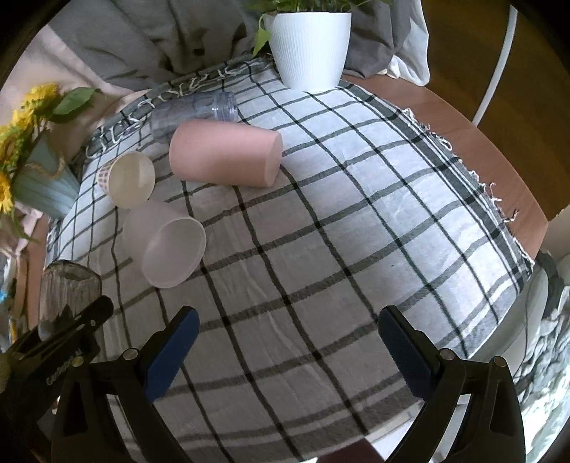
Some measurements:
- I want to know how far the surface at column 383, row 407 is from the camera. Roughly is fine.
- Its depth is about 13 cm.
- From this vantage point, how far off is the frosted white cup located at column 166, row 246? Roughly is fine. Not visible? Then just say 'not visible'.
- Estimated at 17 cm.
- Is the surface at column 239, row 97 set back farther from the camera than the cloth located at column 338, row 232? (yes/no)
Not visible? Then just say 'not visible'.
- Yes.
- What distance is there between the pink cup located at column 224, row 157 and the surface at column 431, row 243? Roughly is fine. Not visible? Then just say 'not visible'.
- Roughly 22 cm.
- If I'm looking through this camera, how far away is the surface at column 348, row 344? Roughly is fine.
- It's roughly 16 cm from the lens.
